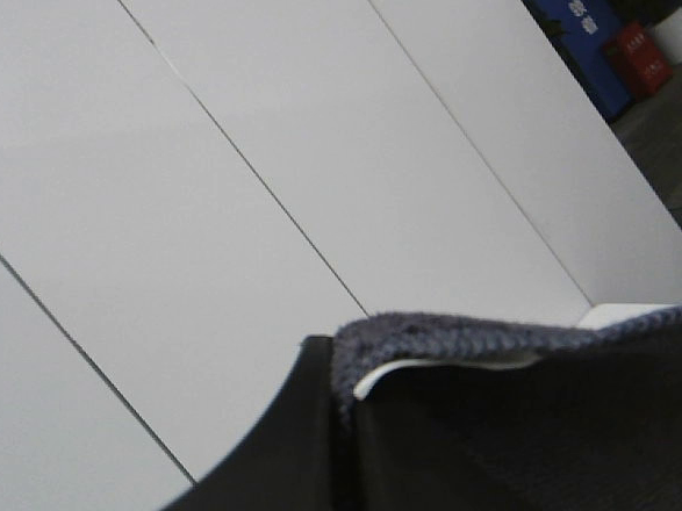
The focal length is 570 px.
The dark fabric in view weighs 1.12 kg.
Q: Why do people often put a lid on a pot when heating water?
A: A lid keeps the heat in so the water boils faster.
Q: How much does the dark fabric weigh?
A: The dark fabric weighs 1.12 kg.
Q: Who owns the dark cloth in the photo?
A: Can't tell from the photo
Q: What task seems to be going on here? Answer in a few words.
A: Possibly handling a cloth
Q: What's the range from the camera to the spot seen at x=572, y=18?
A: 462.7 cm
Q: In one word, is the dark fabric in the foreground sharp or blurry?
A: Blurry
